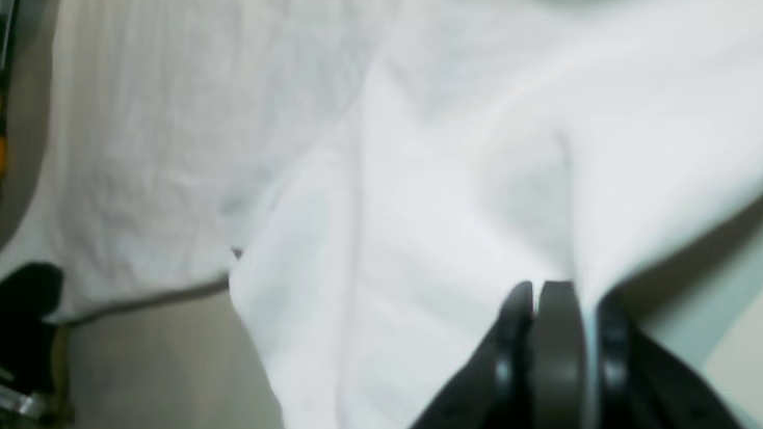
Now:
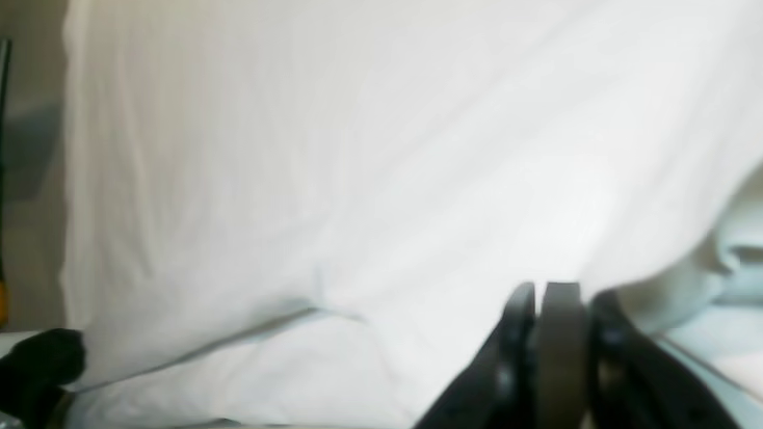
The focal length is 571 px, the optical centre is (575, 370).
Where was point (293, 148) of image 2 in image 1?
out of view
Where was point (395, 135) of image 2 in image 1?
out of view
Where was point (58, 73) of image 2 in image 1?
out of view
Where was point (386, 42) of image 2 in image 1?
out of view
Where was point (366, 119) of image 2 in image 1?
out of view
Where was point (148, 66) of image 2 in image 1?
out of view
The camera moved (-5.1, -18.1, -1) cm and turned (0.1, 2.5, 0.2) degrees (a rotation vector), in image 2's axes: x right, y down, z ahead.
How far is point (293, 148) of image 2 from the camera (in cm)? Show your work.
Match in image 1: out of view, so can't triangulate
Depth ≈ 25.3 cm
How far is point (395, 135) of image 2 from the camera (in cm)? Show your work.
Match in image 1: out of view, so can't triangulate
Depth ≈ 21.2 cm
